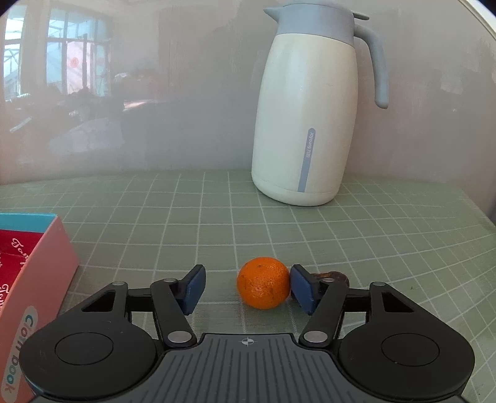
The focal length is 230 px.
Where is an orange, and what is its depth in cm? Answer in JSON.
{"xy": [262, 283], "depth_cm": 14.8}
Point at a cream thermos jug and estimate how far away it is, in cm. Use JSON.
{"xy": [309, 90], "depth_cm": 21.9}
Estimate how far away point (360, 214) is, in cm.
28.8
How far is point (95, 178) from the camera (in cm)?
32.1
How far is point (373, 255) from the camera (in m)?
0.222
